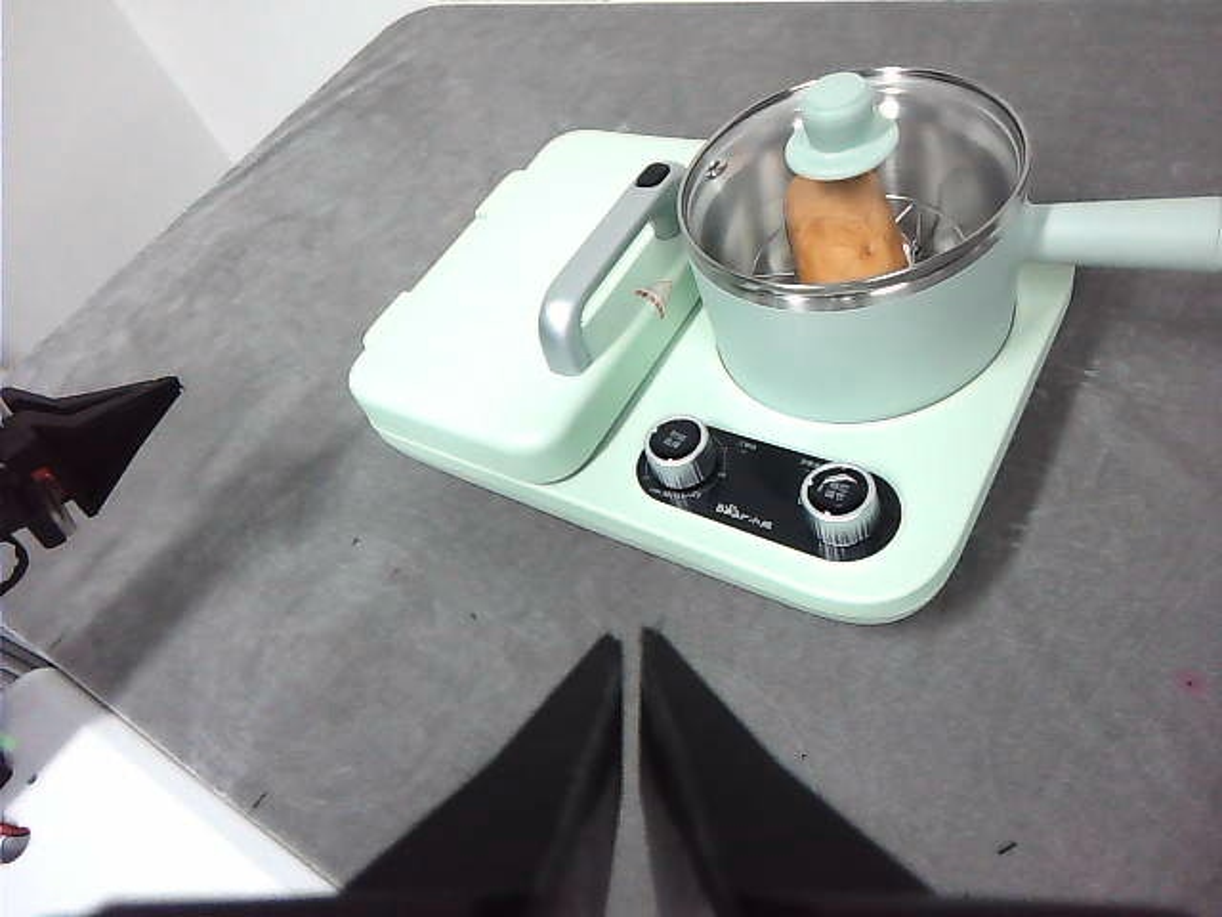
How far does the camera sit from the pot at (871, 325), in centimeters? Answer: 36.9 centimeters
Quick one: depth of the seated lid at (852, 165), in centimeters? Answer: 37.4 centimeters
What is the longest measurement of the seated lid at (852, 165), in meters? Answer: 0.152 meters
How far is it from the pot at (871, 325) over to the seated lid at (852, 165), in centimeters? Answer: 7.1 centimeters
